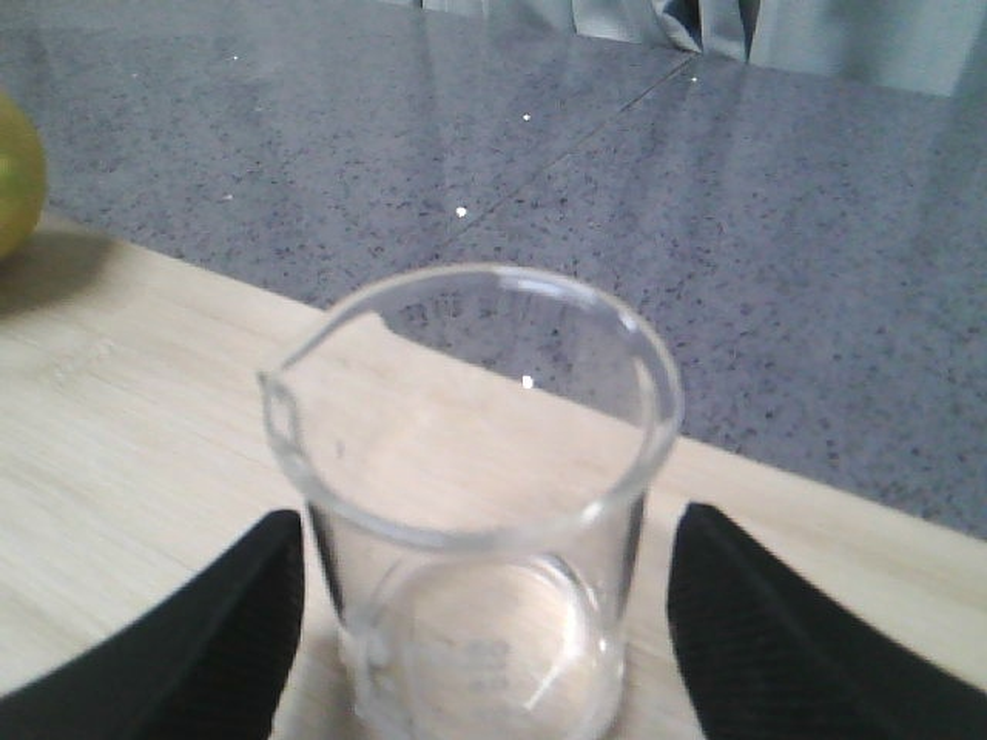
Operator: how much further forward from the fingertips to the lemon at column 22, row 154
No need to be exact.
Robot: About 11 centimetres, forward only.
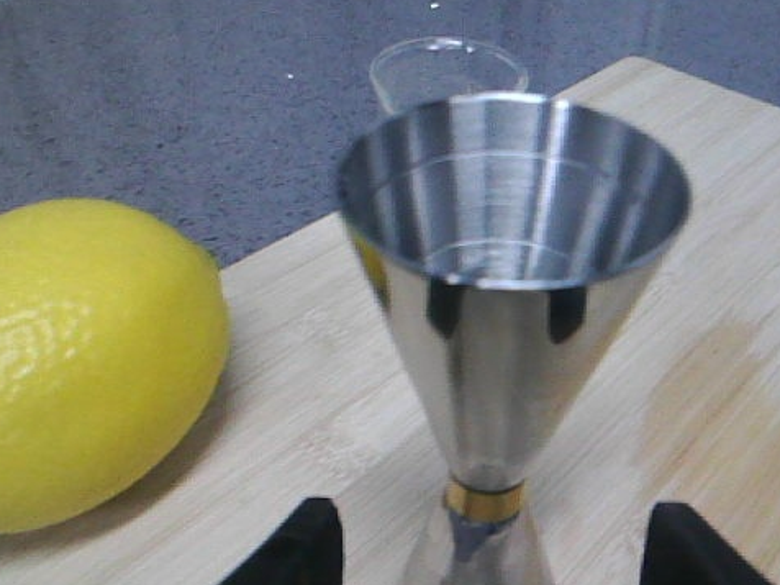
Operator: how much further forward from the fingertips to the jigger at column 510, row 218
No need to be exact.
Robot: About 2 centimetres, forward only.
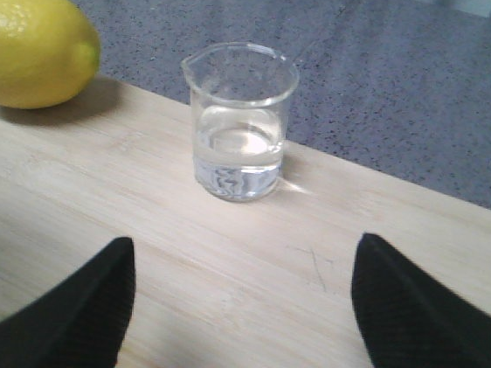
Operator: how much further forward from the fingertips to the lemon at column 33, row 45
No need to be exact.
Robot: About 12 centimetres, forward only.
